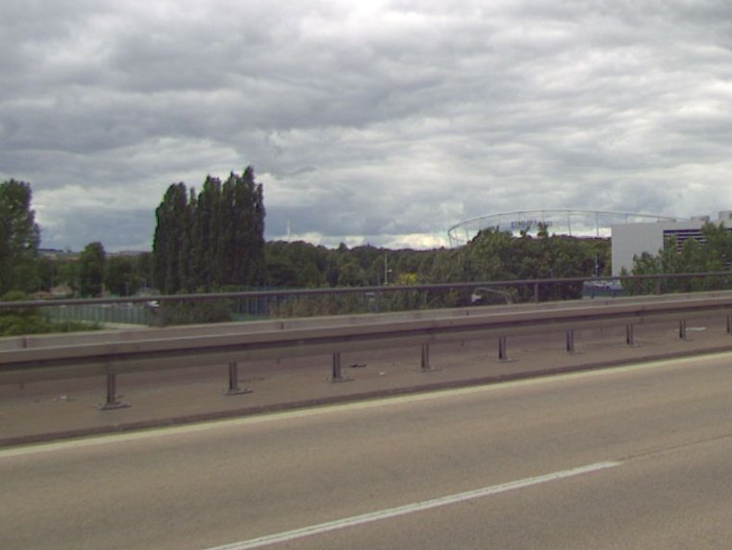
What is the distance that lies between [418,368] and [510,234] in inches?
1895

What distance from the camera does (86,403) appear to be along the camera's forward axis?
9.97m

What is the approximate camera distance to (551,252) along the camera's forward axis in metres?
54.7

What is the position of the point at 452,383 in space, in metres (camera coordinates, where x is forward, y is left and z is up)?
(11.18, -1.03, -1.22)

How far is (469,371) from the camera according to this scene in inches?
462

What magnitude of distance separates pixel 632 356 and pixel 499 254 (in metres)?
41.8

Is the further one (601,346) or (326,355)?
(601,346)

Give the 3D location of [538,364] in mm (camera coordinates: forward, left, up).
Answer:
(12230, -2239, -1108)

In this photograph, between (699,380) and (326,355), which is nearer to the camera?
(699,380)

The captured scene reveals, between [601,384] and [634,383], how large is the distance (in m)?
0.38

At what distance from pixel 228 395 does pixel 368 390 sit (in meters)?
1.51

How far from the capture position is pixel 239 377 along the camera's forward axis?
1151 cm

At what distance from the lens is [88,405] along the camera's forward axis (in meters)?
9.86

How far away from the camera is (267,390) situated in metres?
10.5

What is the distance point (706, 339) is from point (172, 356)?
8.66 metres

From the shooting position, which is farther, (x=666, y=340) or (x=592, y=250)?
(x=592, y=250)

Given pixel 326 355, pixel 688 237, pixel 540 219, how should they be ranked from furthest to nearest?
pixel 540 219, pixel 688 237, pixel 326 355

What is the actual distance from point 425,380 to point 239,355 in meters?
2.17

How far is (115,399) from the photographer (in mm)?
10234

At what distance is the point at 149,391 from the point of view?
10.7 meters

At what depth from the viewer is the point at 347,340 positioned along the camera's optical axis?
11094 mm

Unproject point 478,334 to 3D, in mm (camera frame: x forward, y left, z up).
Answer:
(12192, -1457, -729)

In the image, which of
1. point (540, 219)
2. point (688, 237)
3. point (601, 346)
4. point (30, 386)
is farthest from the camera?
point (540, 219)
